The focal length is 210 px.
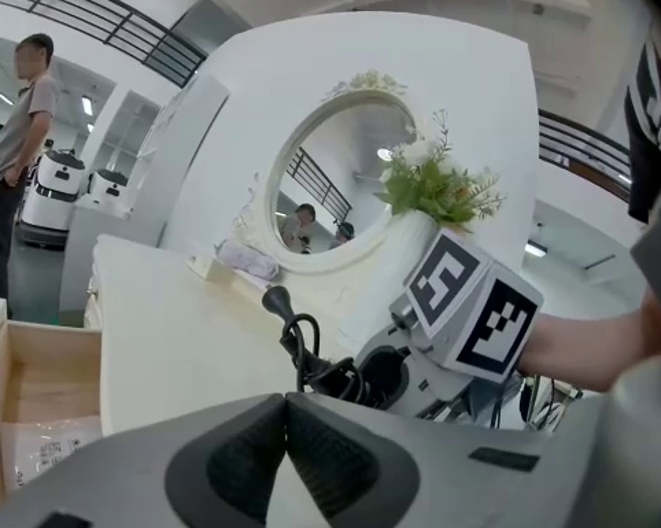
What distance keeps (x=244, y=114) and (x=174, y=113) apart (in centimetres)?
58.2

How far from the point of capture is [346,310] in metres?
0.456

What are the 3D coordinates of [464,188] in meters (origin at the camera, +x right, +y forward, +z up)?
(0.207, 0.298, 0.117)

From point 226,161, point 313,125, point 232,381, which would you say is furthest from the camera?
point 226,161

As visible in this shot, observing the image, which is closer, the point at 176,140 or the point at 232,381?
the point at 232,381

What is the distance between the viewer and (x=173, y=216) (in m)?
1.106

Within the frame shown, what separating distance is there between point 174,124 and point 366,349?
161.7 centimetres

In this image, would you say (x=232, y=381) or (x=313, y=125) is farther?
(x=313, y=125)

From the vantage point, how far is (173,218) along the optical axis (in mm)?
1092

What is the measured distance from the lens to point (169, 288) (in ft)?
1.232

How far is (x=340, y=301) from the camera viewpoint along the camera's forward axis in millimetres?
471

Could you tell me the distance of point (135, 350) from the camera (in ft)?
0.538

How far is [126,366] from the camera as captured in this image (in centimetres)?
13.6

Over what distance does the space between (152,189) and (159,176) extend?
0.101 m

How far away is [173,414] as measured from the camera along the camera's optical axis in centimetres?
12.4

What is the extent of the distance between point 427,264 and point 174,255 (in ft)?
2.723

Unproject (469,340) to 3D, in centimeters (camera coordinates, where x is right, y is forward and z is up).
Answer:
(7.9, 10.4, -4.0)

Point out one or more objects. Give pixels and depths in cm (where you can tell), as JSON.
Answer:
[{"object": "hair dryer", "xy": [302, 349]}, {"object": "white dressing table", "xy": [166, 338], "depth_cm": 22.2}, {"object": "packet", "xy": [50, 447]}]
